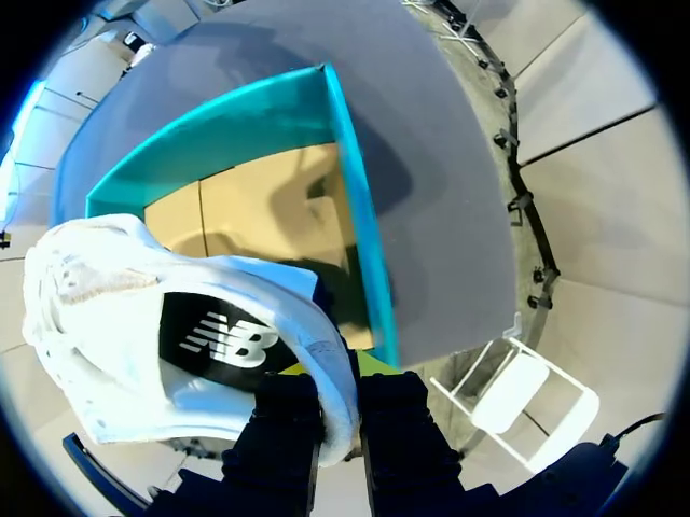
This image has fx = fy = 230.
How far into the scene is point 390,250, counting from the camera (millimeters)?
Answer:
About 285 mm.
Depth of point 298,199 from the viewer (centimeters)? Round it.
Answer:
About 28 cm.
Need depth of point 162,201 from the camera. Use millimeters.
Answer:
286 mm.
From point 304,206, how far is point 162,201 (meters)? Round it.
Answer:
About 0.26 m.
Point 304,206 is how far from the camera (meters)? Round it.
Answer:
The camera is 0.28 m from point 304,206.
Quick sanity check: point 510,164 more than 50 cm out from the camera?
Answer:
yes
